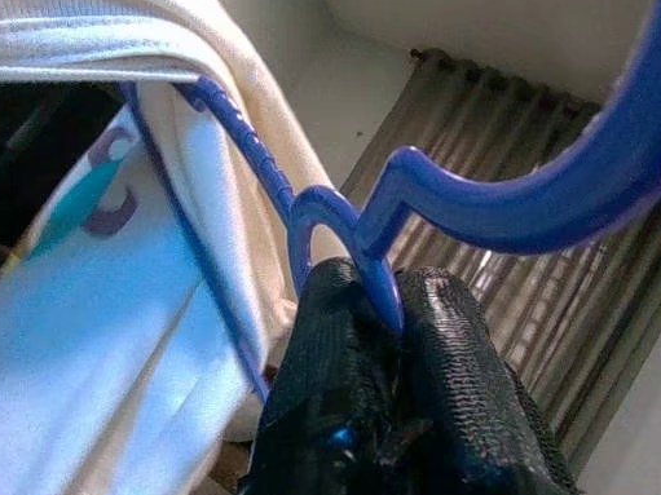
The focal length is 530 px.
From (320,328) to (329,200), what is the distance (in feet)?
0.100

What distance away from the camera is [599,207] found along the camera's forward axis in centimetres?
6.1

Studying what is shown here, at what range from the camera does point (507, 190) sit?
63 mm

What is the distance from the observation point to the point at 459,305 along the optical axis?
0.246 feet

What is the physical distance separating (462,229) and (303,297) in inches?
1.05

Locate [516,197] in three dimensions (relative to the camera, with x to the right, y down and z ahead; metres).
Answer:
(0.022, -0.006, 0.062)

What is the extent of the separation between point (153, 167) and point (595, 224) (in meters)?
0.160

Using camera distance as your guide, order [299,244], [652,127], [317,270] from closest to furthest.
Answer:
[652,127], [317,270], [299,244]

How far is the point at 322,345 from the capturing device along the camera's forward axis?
6.8 centimetres

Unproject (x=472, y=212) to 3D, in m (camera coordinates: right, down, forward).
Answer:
(0.017, -0.004, 0.064)

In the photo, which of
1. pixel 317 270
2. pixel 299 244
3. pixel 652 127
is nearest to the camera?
pixel 652 127

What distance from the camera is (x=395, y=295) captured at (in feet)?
0.251

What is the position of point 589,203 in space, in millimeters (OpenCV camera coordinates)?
(30, -5, 61)

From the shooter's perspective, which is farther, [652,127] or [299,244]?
[299,244]

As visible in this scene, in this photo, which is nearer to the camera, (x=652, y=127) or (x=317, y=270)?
(x=652, y=127)

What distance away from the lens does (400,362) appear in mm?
70

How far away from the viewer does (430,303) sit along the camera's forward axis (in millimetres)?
74

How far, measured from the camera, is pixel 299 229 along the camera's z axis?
10.8 centimetres

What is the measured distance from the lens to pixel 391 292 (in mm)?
77

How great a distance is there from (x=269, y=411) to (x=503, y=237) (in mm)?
36

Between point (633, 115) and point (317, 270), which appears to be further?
point (317, 270)

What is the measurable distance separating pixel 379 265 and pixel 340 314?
12mm
